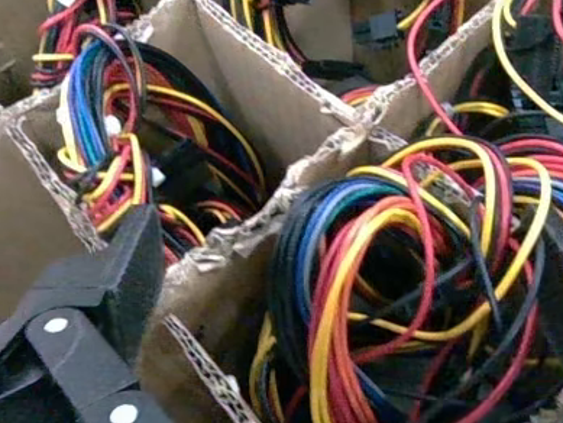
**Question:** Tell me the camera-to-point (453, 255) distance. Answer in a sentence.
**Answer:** Point (453, 255) appears at a camera distance of 16.3 cm.

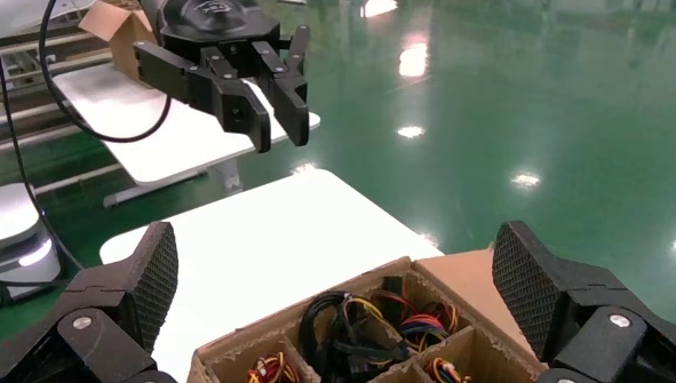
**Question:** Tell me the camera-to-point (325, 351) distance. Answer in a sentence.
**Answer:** Point (325, 351) appears at a camera distance of 46.5 cm.

